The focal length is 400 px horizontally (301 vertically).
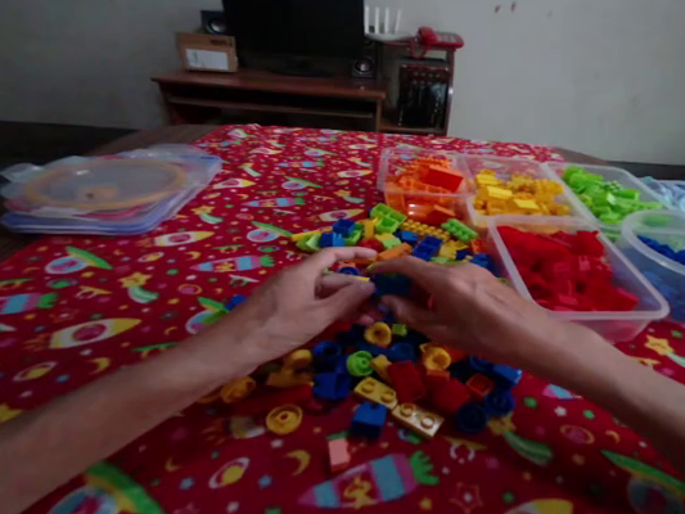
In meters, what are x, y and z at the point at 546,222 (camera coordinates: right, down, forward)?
(0.239, -0.052, 0.437)

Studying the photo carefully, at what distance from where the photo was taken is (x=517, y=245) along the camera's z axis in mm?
366

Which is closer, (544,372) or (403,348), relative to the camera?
(544,372)

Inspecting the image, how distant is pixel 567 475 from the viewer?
0.255m

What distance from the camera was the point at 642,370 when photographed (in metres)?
0.211

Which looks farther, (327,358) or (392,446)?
(327,358)

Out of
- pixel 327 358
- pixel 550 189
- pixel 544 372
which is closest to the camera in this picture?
pixel 544 372

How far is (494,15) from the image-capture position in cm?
140.3

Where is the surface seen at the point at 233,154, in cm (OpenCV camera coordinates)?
(-17.2, -22.1, 67.8)

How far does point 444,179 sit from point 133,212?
35.7 cm

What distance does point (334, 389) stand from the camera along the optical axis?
0.295 m

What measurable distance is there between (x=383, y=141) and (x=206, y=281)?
514 millimetres

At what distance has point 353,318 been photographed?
12.59 inches

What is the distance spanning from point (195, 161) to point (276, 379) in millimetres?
419

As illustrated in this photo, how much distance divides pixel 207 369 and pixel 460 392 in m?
0.167

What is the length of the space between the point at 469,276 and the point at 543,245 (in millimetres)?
163

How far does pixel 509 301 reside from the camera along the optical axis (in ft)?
0.789

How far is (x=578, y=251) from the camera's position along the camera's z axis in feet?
1.172

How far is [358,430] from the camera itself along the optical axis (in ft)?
0.920

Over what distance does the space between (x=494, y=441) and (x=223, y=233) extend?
37.0 centimetres

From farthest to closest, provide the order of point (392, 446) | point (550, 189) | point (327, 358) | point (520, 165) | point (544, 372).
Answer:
point (520, 165) > point (550, 189) > point (327, 358) > point (392, 446) > point (544, 372)

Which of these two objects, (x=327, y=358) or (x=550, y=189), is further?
(x=550, y=189)

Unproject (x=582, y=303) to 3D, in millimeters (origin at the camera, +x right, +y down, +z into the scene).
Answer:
(205, 55, 324)
